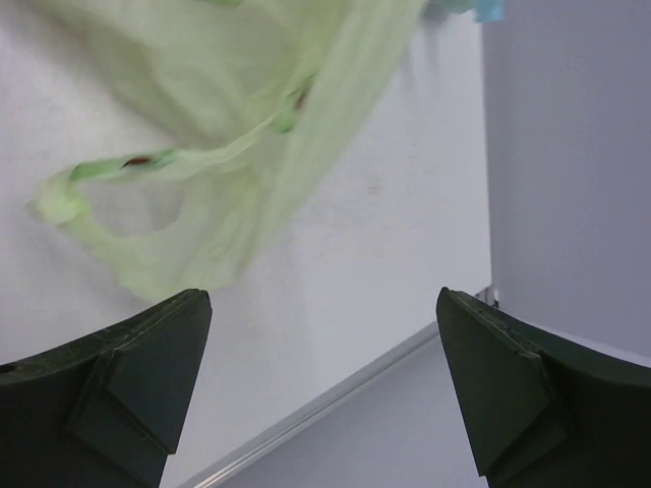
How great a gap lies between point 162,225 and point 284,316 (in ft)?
0.557

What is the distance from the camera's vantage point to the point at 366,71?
453mm

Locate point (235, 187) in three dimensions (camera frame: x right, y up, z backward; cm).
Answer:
(-8.6, 5.4, -39.1)

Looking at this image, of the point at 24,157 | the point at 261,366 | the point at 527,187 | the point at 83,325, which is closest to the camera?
the point at 24,157

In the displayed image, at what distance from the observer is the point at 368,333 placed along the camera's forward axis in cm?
53.9

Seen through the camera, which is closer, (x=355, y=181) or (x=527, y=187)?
(x=355, y=181)

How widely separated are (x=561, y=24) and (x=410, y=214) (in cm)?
31.9

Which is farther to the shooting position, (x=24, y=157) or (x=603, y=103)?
(x=603, y=103)

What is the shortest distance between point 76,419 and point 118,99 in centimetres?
31.9

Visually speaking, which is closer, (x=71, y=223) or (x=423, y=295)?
(x=71, y=223)

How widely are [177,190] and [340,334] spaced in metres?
0.268

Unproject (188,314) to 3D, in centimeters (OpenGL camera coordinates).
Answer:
(-4.2, -2.3, -12.5)

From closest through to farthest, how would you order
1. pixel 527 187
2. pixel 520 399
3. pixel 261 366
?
pixel 520 399 < pixel 261 366 < pixel 527 187

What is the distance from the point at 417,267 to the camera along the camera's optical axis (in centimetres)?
57.7

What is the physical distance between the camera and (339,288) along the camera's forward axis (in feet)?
1.629

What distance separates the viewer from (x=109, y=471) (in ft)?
0.284

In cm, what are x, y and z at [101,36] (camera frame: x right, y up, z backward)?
(-17.6, 16.3, -31.3)

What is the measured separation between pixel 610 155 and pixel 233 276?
51.4cm

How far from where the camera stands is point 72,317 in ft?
1.084

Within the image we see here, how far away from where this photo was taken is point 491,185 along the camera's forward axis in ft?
2.169

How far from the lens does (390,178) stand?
0.519 m

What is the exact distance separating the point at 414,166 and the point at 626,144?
0.889 ft

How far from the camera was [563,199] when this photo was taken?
0.599m
